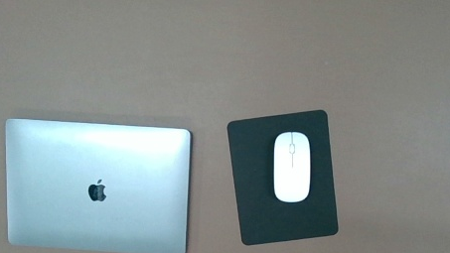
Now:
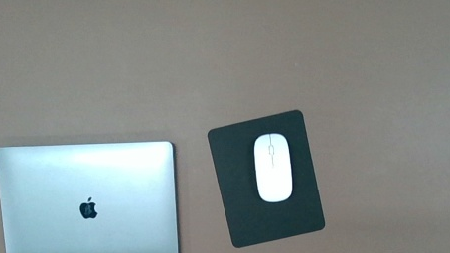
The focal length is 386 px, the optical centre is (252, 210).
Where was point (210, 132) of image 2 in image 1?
[230, 124]
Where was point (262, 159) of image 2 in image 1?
[282, 157]
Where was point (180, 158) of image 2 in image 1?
[196, 147]
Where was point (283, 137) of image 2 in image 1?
[305, 136]
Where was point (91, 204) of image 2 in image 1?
[101, 187]
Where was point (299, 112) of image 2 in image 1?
[323, 112]
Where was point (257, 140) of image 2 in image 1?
[278, 137]
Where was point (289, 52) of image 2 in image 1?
[320, 49]
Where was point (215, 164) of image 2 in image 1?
[232, 157]
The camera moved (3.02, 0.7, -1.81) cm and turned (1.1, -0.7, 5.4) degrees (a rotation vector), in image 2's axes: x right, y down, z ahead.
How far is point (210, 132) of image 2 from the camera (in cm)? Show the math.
Match in image 1: (230, 124)
Lens distortion: small
Corrected for the turn = (230, 124) rotated by (-1.1, 0.7, -5.4) degrees = (227, 134)
Disparity in x = 227 - 210 = 17 px
Pixels from centre = 227 - 252 = -25 px
Depth = (focal length * move right - pixels from centre * move ahead) / disparity = (386 * 3.02 - (-25) * (-1.81)) / 17 = (1165.72 - 45.25) / 17 = 1120.47 / 17 = 65.9 cm
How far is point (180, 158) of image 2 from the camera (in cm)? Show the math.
Match in image 1: (196, 147)
Lens distortion: small
Corrected for the turn = (196, 147) rotated by (-1.1, 0.7, -5.4) degrees = (196, 160)
Disparity in x = 196 - 180 = 16 px
Pixels from centre = 196 - 252 = -56 px
Depth = (focal length * move right - pixels from centre * move ahead) / disparity = (386 * 3.02 - (-56) * (-1.81)) / 16 = (1165.72 - 101.36) / 16 = 1064.36 / 16 = 66.5 cm
